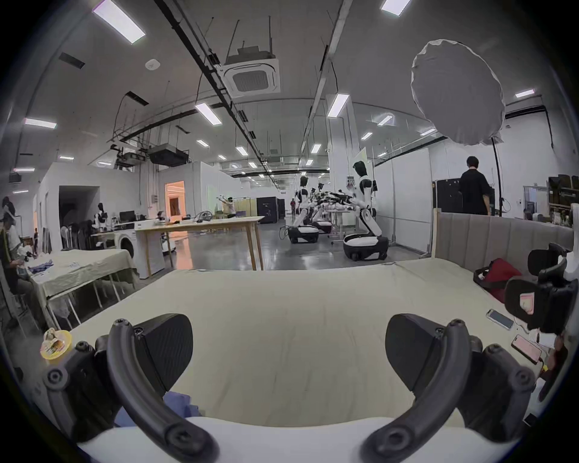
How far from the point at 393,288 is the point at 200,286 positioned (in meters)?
1.001

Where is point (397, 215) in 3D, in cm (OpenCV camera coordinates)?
(214.5, -32.7, 300.1)

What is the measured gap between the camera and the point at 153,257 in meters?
2.032

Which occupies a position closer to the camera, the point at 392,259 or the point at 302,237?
the point at 392,259

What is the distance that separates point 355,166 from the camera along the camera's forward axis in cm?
245.4

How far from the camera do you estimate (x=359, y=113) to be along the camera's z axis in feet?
18.680

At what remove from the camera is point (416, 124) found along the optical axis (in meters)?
5.618

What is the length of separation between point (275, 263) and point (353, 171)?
455.0 cm

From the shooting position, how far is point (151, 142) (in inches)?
196.16

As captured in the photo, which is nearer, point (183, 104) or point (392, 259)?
point (392, 259)

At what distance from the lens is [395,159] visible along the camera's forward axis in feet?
9.113

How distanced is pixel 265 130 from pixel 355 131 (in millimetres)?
4281

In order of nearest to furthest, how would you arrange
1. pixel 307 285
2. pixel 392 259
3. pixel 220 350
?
pixel 220 350 → pixel 307 285 → pixel 392 259

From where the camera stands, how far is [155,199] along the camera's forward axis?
5960 millimetres

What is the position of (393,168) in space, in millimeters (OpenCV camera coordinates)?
(2083, -1292, 2908)

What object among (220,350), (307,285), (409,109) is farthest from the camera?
(409,109)

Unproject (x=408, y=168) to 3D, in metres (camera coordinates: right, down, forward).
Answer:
(2.131, -1.137, 2.482)

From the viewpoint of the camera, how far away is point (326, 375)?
31.2 centimetres

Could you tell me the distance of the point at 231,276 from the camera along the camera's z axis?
1001 mm

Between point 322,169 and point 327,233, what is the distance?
4182mm

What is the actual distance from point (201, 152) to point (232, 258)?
6820mm

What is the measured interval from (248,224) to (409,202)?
2743mm

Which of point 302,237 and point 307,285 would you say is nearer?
point 307,285
